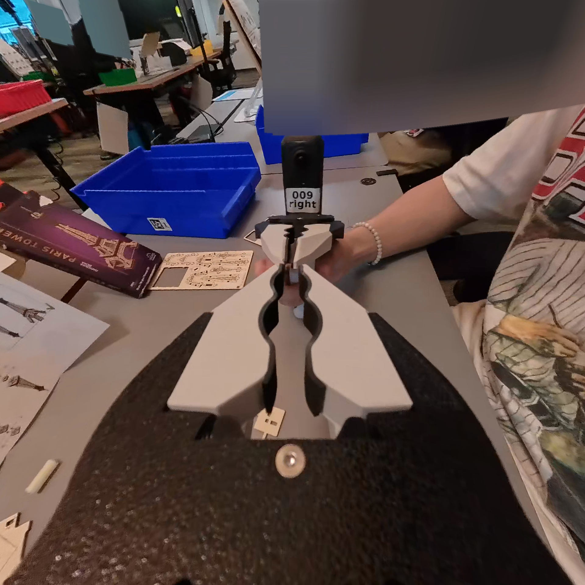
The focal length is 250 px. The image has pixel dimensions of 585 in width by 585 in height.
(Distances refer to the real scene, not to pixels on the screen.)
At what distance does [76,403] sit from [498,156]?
580mm

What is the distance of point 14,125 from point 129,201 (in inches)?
71.39

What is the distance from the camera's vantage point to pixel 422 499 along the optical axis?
0.147 feet

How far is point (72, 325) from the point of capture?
11.93 inches

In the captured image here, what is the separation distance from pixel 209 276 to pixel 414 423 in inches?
15.23

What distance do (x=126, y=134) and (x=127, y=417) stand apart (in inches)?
143.67

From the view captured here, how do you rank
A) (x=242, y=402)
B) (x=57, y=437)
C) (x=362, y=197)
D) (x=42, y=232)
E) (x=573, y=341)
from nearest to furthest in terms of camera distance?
1. (x=242, y=402)
2. (x=573, y=341)
3. (x=57, y=437)
4. (x=42, y=232)
5. (x=362, y=197)

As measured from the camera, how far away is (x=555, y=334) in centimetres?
23.2

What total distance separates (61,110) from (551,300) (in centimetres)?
570.4

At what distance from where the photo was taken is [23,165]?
3.092 metres

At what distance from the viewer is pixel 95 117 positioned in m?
2.950

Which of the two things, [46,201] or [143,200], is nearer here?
[46,201]

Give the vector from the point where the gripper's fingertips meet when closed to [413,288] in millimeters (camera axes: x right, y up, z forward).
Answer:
(170, -9, 192)

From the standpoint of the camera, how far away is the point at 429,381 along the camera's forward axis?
71 mm

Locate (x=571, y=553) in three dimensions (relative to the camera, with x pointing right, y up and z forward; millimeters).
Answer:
(223, -209, 196)

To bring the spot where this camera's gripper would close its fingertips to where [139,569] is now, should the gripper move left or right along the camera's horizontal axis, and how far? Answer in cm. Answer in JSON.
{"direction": "left", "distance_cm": 2.4}

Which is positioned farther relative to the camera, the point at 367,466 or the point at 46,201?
the point at 46,201

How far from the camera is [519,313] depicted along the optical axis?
0.258 metres

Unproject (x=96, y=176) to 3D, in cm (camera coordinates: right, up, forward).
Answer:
(-39.1, 23.1, 48.9)

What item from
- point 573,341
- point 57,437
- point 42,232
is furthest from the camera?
point 42,232

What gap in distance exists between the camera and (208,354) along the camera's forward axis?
0.079 metres

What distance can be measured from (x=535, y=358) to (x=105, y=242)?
565 millimetres

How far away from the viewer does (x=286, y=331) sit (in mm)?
323

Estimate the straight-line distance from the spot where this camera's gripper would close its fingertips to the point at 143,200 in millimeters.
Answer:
411

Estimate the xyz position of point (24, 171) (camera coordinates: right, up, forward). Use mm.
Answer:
(-3200, 1448, 2934)

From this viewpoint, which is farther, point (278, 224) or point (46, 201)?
point (46, 201)

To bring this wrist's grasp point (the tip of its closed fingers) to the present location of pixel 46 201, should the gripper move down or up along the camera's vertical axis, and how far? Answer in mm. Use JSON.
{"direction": "up", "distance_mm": 116}
